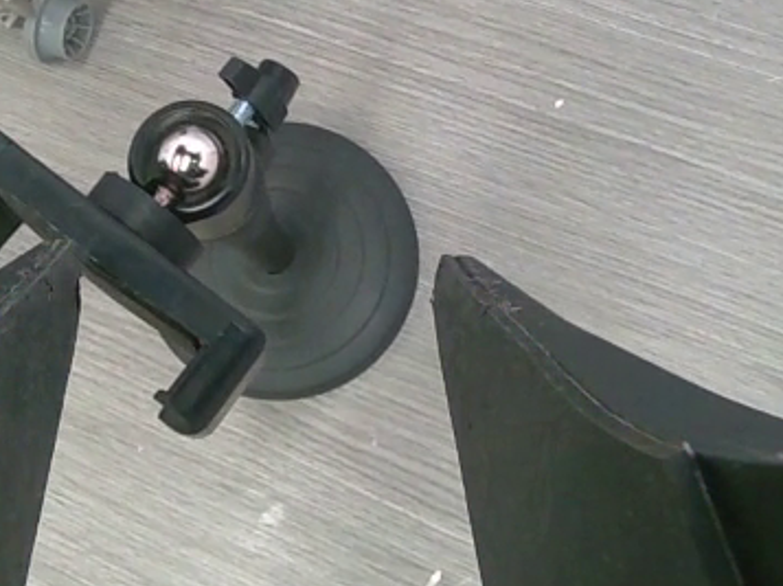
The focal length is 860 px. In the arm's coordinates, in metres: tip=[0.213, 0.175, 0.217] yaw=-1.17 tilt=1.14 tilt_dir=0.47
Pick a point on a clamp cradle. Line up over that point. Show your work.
Clamp cradle: pixel (305, 301)
Spot straight below the gripper: (330, 345)
Offset right in the picture ~ -0.010 m
Offset up in the picture ~ 0.016 m
Picture right, in the arm's axes = (cos(yaw), sin(yaw)) = (cos(-1.17), sin(-1.17)) = (0.390, -0.921)
Picture up, in the arm's axes = (-sin(yaw), cos(yaw)) = (0.921, 0.390)
Move = offset right * picture right + offset up * picture up = -0.010 * (0.390, -0.921) + 0.016 * (0.921, 0.390) = (0.011, 0.015) m
Target = tip + move = (0.213, 0.175) + (0.011, 0.015) = (0.224, 0.190) m
Distance to move = sqrt(0.011**2 + 0.015**2) = 0.019 m
Already lined up (within 0.02 m)? 0.019 < 0.02, so yes
